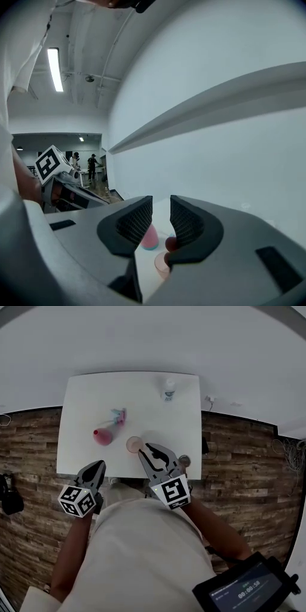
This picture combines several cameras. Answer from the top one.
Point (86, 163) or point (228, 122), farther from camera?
Point (86, 163).
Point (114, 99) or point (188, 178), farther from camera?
Point (114, 99).
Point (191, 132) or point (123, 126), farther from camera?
Point (123, 126).
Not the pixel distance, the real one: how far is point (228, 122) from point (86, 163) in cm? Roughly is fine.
Approximately 594 centimeters.
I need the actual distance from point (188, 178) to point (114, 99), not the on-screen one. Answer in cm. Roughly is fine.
Approximately 277 centimeters.
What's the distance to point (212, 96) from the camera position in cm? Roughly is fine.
Approximately 42 centimeters.
